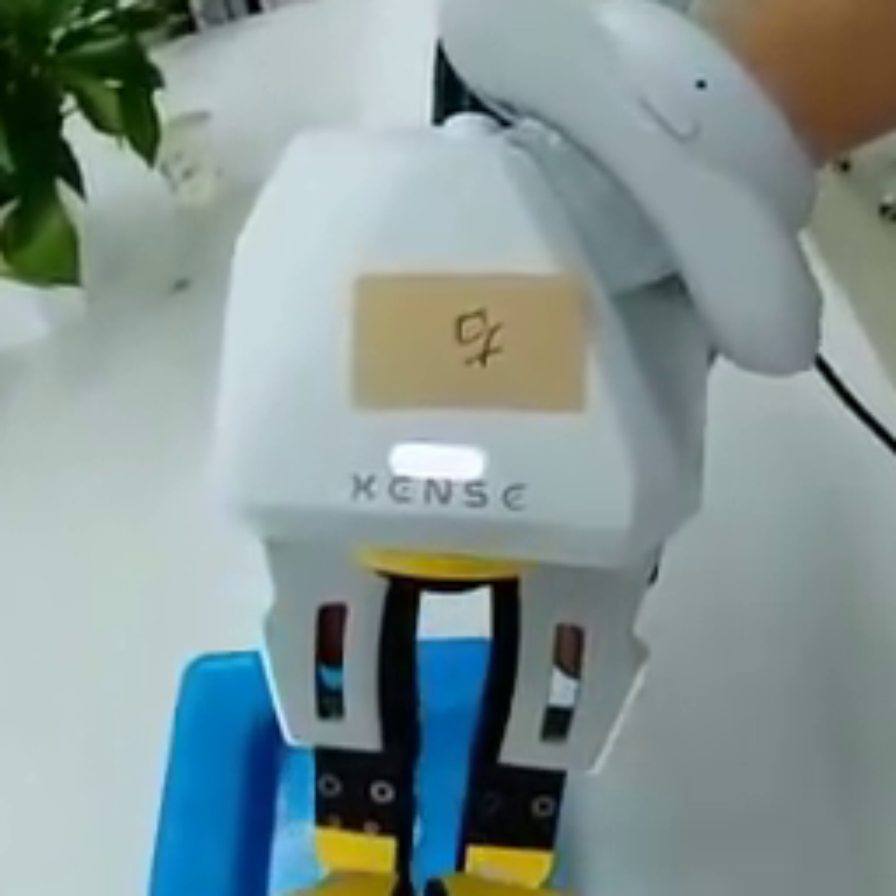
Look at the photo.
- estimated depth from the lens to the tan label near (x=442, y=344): 7.9 centimeters.
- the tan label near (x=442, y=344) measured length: 2.6 centimeters.
